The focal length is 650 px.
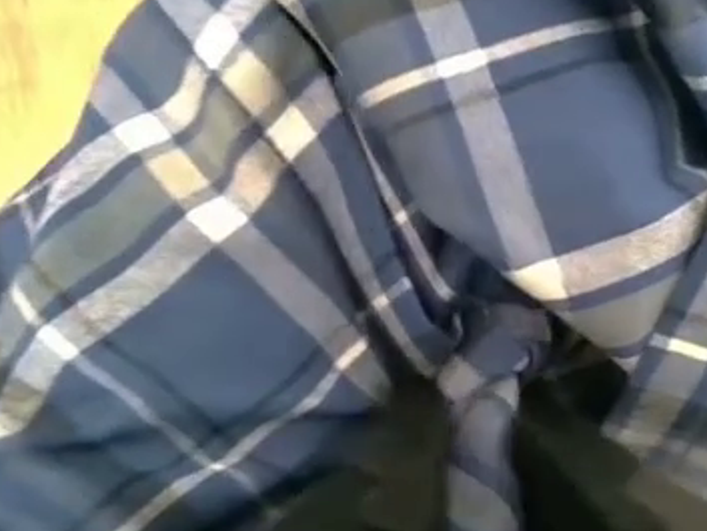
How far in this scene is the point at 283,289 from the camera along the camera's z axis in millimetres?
98

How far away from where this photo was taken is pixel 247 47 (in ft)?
0.333

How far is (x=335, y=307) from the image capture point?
9.9 centimetres

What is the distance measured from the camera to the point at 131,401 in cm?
9.4

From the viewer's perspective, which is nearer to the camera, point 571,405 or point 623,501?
point 623,501

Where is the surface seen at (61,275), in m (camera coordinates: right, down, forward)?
(-0.042, 0.002, 0.100)

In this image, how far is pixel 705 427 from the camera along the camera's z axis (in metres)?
0.085

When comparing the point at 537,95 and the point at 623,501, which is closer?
the point at 623,501

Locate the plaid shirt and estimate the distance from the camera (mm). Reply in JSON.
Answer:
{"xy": [473, 373], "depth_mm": 95}

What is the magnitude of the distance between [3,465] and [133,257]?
3.5 centimetres

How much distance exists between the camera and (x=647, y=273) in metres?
0.085

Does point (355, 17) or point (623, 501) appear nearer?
point (623, 501)

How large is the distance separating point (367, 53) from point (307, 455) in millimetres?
58

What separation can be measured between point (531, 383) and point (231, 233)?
0.166ft

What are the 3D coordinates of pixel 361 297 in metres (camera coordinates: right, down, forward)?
(0.001, 0.005, 0.099)

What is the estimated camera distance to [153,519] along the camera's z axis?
0.300 ft

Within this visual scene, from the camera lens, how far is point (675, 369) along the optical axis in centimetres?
8.4

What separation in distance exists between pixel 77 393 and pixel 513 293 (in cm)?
6.4
